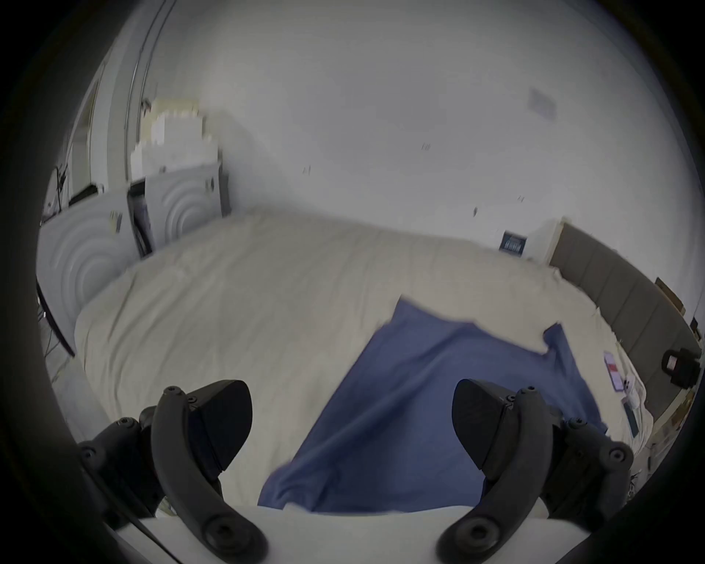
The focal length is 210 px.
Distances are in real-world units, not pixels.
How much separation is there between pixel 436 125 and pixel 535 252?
96.8cm

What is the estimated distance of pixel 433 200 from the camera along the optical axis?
1010mm

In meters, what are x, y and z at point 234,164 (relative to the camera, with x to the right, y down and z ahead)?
(-0.803, -0.800, 1.107)

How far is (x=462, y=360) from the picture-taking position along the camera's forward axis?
0.356m

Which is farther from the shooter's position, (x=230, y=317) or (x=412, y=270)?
(x=412, y=270)

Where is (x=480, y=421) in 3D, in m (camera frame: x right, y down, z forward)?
(0.053, 0.058, 0.063)

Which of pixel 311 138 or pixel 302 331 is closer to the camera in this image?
pixel 302 331

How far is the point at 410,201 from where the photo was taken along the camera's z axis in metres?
1.041

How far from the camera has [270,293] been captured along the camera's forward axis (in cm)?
48.3

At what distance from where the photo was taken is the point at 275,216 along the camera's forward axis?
1.054 metres

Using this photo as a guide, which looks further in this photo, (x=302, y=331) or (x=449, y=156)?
(x=449, y=156)

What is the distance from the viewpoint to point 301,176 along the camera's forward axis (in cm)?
108.7

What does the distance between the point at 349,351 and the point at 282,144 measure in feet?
3.946

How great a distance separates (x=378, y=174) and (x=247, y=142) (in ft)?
2.849

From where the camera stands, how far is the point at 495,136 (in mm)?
741

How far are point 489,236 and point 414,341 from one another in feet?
3.261

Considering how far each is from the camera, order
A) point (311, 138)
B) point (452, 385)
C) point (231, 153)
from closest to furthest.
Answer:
point (452, 385)
point (311, 138)
point (231, 153)

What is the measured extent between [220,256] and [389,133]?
0.968 m

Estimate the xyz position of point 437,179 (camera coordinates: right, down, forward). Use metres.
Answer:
(0.441, -0.545, 0.947)

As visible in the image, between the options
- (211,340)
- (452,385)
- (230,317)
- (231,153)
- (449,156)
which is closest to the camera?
(452,385)

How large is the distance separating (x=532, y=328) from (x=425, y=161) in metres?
0.906

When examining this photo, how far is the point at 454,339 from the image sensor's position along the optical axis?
40.5 centimetres

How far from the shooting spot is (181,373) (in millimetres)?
263
